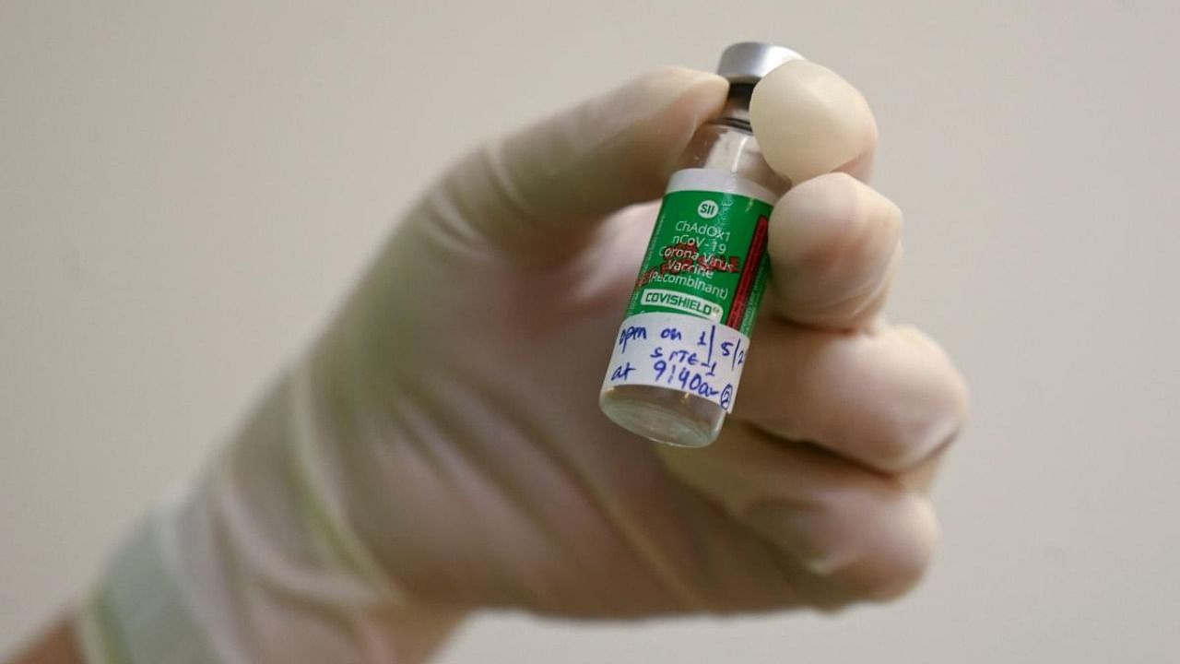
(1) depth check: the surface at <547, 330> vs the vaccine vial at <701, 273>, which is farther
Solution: the surface at <547, 330>
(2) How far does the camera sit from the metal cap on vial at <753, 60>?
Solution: 8.6 inches
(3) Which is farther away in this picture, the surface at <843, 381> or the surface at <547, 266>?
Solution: the surface at <547, 266>
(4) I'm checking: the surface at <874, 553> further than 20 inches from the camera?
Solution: no
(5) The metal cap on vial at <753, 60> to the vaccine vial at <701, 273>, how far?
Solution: 1.6 inches
